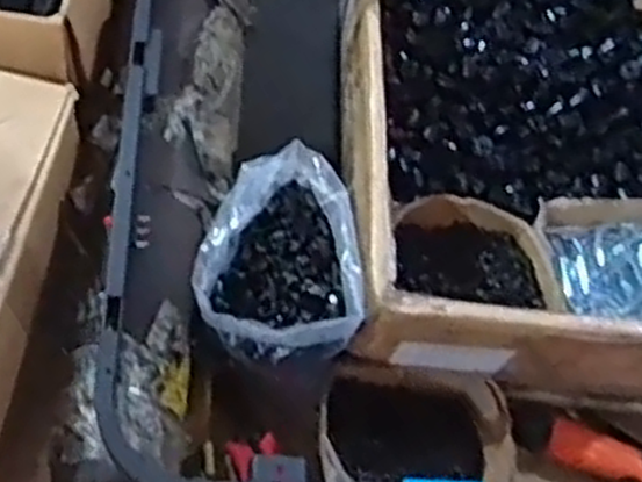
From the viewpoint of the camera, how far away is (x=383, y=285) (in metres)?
0.77

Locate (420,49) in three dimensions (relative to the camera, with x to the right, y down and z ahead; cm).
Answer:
(10.6, -20.7, 98.2)

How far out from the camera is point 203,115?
0.80 m

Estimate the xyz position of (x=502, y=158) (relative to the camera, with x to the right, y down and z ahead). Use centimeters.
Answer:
(18.3, -8.9, 97.4)

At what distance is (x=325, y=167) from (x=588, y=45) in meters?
0.38

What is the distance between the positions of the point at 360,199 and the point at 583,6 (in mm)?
413

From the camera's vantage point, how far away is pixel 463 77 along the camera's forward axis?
982 millimetres

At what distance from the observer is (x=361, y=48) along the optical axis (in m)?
0.89

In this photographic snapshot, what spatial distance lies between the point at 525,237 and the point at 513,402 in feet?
0.54

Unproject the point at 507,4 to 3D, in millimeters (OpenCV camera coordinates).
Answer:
(206, -267, 1028)

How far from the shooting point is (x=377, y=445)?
93.7cm

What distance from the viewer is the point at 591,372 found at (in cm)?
88.7

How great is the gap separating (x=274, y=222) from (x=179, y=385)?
6.79 inches

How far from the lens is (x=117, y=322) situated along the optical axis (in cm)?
69.4

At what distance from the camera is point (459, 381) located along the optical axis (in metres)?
0.91

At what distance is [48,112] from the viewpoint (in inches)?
27.82

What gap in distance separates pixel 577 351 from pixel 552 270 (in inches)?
4.06
